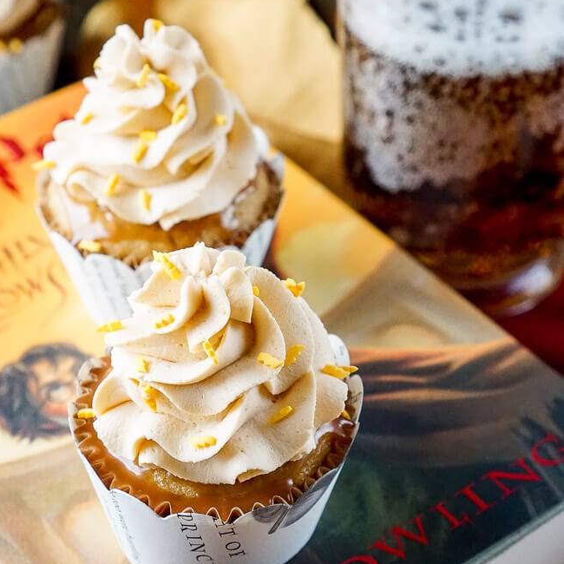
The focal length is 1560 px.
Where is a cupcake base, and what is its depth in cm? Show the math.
Position in the image: (221, 523)
Opposite edges: (104, 508), (327, 500)
Size in pixels = sqrt((327 - 104)^2 + (508 - 500)^2) = 223 px
Physical size ≈ 5.6 cm
Distance from the camera = focal length * physical size / size in pixels = 1560 * 5.6 / 223 = 39.2 cm
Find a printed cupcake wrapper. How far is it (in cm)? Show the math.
Position in the image: (213, 536)
Opposite edges: (122, 547), (324, 504)
Size in pixels = sqrt((324 - 122)^2 + (547 - 504)^2) = 207 px
Physical size ≈ 5.2 cm
Distance from the camera = focal length * physical size / size in pixels = 1560 * 5.2 / 207 = 39.2 cm
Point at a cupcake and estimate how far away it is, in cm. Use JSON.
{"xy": [213, 418], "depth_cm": 38.3}
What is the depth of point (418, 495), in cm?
42.1
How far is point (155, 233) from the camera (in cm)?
45.4
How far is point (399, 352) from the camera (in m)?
0.459
